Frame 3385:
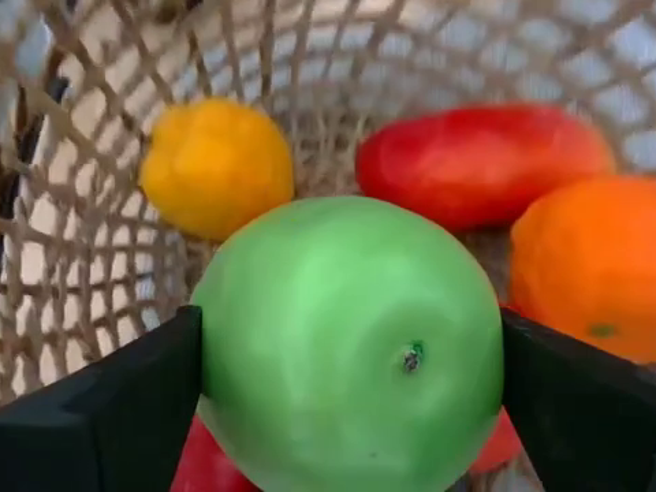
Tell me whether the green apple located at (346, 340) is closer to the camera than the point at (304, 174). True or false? true
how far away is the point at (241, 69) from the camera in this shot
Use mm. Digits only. 243
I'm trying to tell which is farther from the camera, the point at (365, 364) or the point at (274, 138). point at (274, 138)
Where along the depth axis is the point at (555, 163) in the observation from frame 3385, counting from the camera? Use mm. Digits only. 191
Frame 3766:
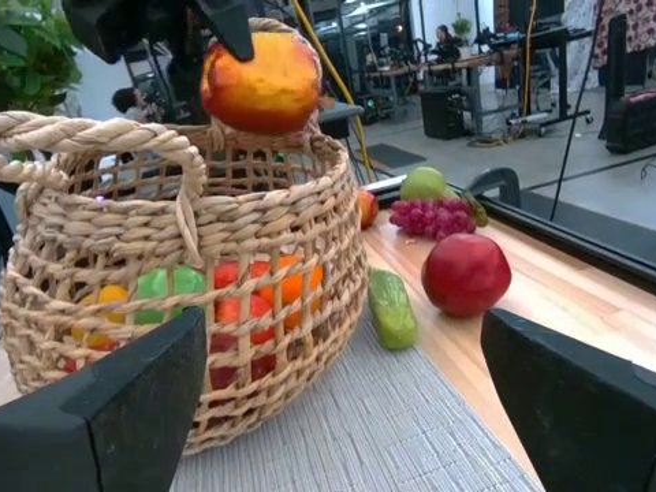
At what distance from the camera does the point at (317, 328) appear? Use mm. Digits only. 288
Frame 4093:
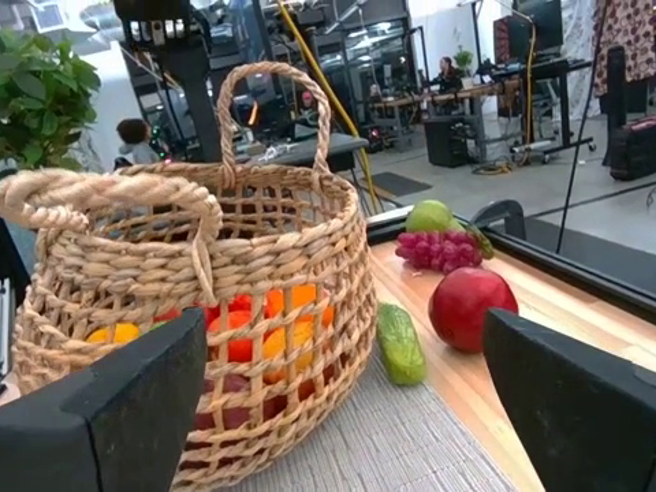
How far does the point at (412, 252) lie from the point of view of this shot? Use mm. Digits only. 643
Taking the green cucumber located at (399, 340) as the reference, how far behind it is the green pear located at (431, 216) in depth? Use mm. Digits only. 260
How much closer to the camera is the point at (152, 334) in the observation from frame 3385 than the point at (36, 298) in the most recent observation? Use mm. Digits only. 200
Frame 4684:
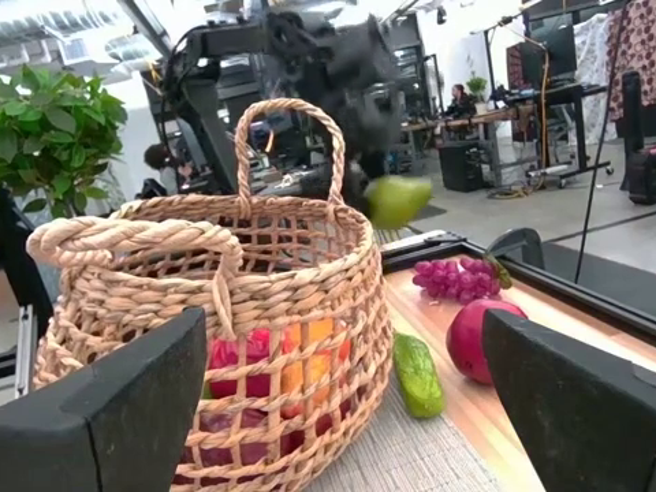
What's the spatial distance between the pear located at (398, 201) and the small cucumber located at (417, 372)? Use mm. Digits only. 228
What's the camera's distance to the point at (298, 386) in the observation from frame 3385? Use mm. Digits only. 80
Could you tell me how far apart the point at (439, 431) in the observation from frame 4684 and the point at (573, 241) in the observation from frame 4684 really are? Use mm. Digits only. 3174
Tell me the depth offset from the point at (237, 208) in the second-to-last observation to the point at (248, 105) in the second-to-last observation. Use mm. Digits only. 1125
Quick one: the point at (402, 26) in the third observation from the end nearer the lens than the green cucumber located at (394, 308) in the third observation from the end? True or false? false
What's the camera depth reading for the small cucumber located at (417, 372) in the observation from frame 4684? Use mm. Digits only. 409
